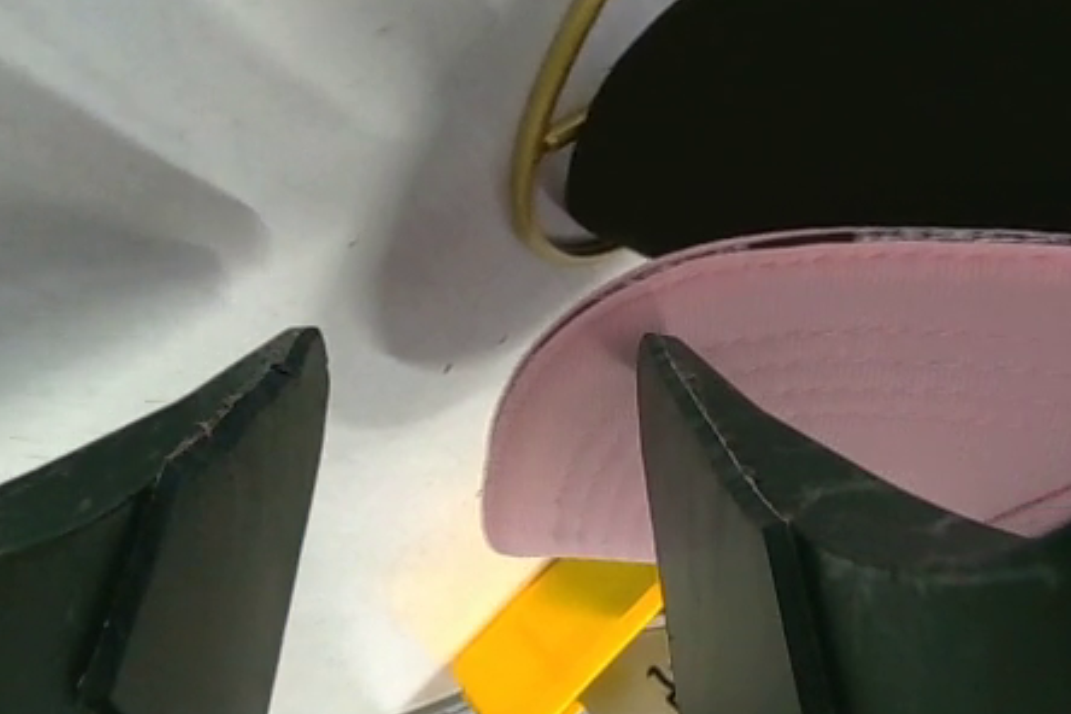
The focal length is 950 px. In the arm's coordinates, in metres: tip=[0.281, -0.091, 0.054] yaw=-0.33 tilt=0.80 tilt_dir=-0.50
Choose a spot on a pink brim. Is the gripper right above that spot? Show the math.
Pink brim: at (1026, 384)
Going straight down, the gripper lands at: (323, 213)
Offset right in the image ≈ 0.049 m
Offset up in the image ≈ 0.008 m, ignoring height (the point only appears below the landing spot because of the viewpoint)
Image right, in the arm's axes = (cos(yaw), sin(yaw)) = (cos(-0.33), sin(-0.33)) = (0.946, -0.324)
Image up, in the arm's axes = (-sin(yaw), cos(yaw)) = (0.324, 0.946)
Move = offset right × image right + offset up × image up = 0.049 × (0.946, -0.324) + 0.008 × (0.324, 0.946) = (0.049, -0.008) m
New position = tip + move = (0.281, -0.091) + (0.049, -0.008) = (0.330, -0.099) m
Length of the move = √(0.049² + (-0.008)²) = 0.050 m
Lined up (within 0.02 m)? 0.050 ≥ 0.02, so no
